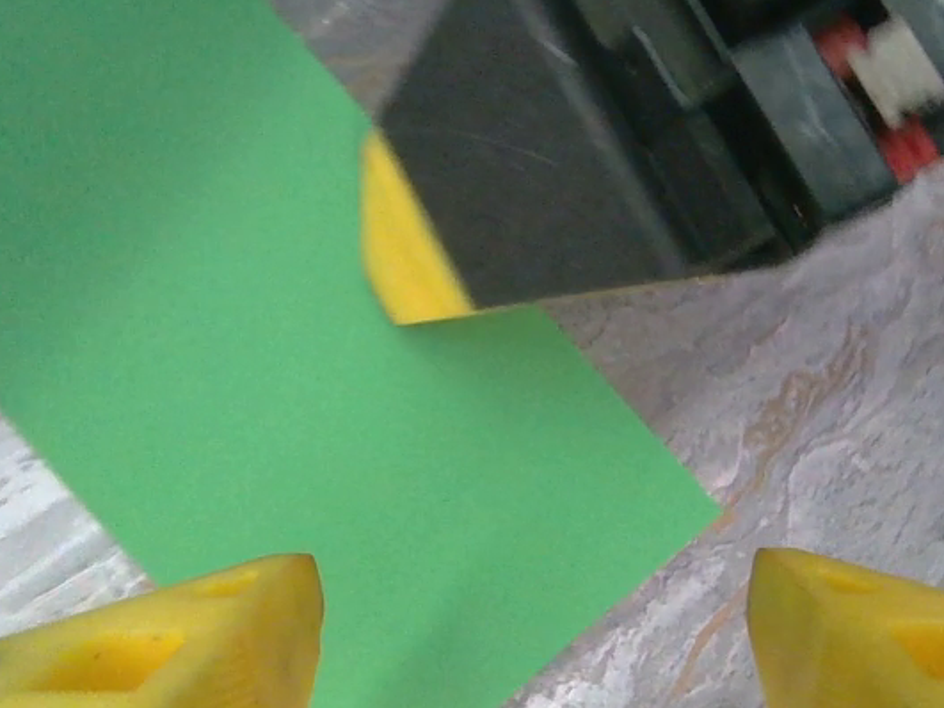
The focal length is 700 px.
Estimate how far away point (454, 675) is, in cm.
15.3
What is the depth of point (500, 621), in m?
0.16
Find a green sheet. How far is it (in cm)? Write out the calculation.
Location: (164, 310)
Opposite edges: (64, 475), (357, 212)
Size in pixels = sqrt((357 - 64)**2 + (475 - 212)**2) = 394 px
Physical size ~ 8.3 cm
Distance from the camera = focal length * physical size / size in pixels = 700 * 8.3 / 394 = 14.7 cm
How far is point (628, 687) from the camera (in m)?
0.17
